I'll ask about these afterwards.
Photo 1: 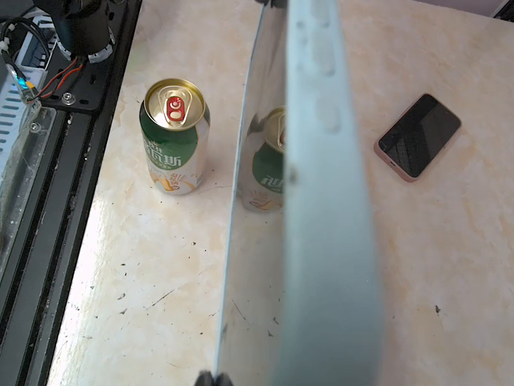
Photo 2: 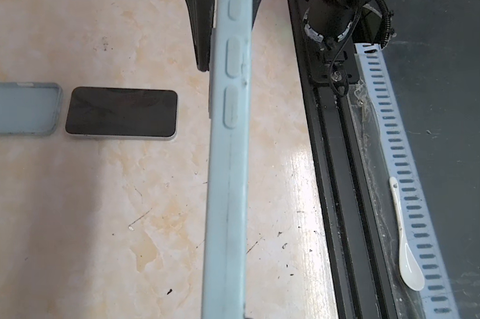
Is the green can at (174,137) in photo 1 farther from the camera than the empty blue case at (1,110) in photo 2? No.
